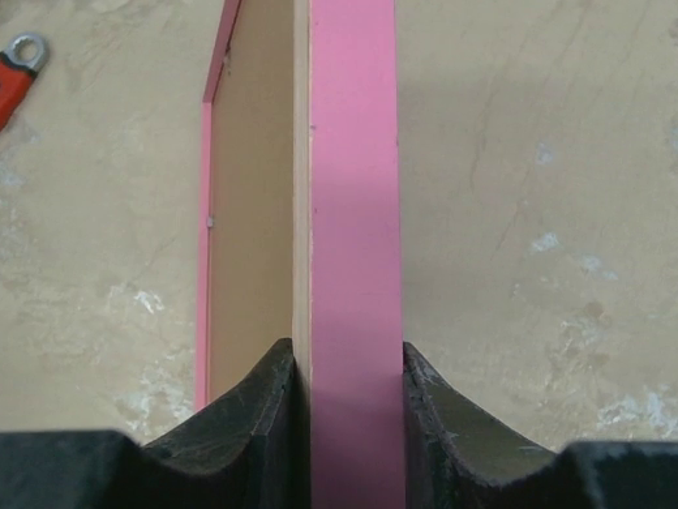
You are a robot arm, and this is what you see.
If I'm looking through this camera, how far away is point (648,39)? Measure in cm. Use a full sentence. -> Point (648,39) sits 44.5 centimeters from the camera.
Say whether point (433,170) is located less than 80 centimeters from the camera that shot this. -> yep
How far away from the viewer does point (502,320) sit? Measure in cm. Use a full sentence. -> Looking through the camera, point (502,320) is about 42.2 centimeters away.
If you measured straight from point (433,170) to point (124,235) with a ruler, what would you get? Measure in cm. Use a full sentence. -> The real-world distance between point (433,170) and point (124,235) is approximately 24.6 centimeters.
